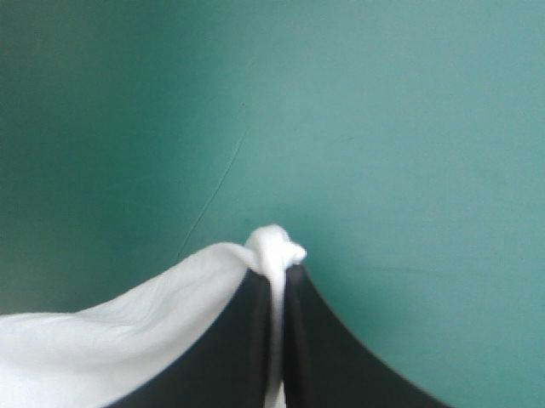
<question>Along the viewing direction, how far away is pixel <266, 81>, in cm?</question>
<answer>20.6 cm</answer>
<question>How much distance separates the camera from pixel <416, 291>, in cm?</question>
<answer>18.6 cm</answer>
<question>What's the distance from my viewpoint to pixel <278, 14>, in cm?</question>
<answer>21.1 cm</answer>
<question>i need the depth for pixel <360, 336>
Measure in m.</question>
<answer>0.186 m</answer>
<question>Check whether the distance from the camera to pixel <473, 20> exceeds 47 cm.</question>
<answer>No</answer>
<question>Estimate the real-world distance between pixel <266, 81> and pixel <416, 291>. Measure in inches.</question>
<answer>4.7 in</answer>
